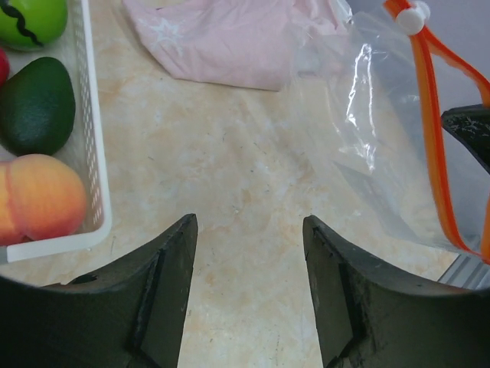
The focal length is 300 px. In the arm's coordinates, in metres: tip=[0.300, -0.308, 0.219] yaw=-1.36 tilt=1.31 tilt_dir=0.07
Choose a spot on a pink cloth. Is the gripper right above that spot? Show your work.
Pink cloth: pixel (230, 37)
Spot straight below the gripper: (164, 269)
Error right in the image: about 0.036 m
Error up in the image: about 0.284 m
Image right, in the arm's axes = (cos(yaw), sin(yaw)) = (cos(-1.36), sin(-1.36)) = (0.209, -0.978)
Image up, in the arm's axes = (-sin(yaw), cos(yaw)) = (0.978, 0.209)
Move = error right * image right + error up * image up = 0.036 * (0.209, -0.978) + 0.284 * (0.978, 0.209) = (0.285, 0.024) m
New position = tip + move = (0.300, -0.308) + (0.285, 0.024) = (0.585, -0.284) m
Length of the move = sqrt(0.285^2 + 0.024^2) = 0.286 m
Lined up (within 0.02 m)? 0.286 >= 0.02, so no
